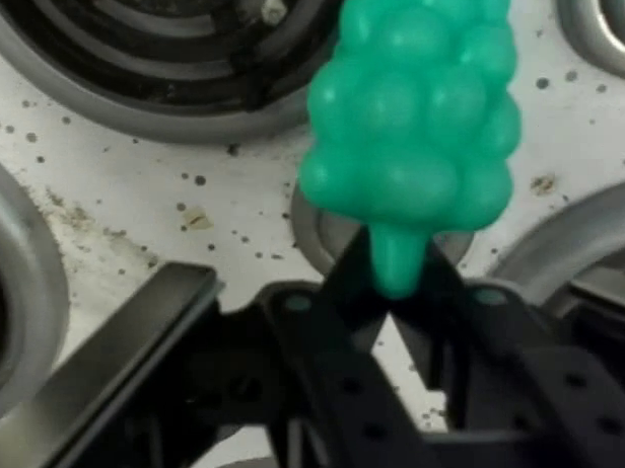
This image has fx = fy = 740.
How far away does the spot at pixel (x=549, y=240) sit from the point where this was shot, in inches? about 8.2 inches
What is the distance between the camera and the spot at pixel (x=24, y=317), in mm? about 243 millimeters
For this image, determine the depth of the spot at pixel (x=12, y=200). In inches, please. about 8.9 inches
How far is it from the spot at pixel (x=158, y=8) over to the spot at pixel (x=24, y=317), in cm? about 11.7 centimeters
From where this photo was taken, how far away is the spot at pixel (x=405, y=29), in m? about 0.125 meters
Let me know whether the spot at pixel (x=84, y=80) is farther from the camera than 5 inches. yes
